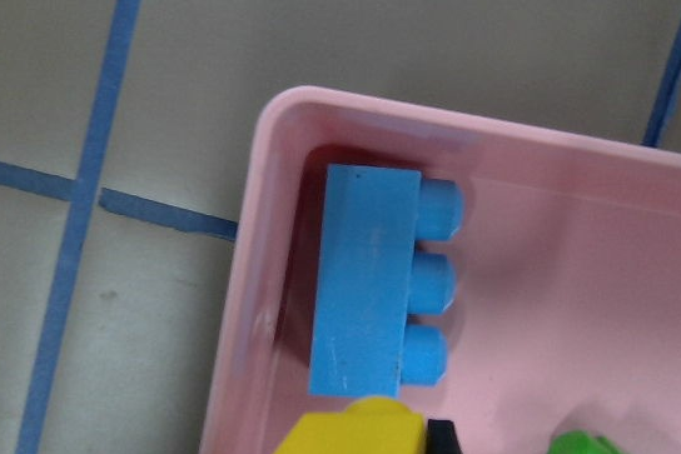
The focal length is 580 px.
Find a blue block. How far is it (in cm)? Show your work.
Pixel: (376, 283)
Opposite edges: (318, 278), (453, 289)
Size in pixels = sqrt((453 - 318)**2 + (289 - 278)**2) = 135 px
Physical size ~ 5.8 cm
Distance = focal length * physical size / size in pixels = 580 * 5.8 / 135 = 24.9 cm
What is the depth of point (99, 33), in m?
0.256
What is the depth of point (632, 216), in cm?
26.9
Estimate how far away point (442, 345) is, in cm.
24.7
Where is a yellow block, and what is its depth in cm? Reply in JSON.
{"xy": [359, 453], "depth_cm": 12.7}
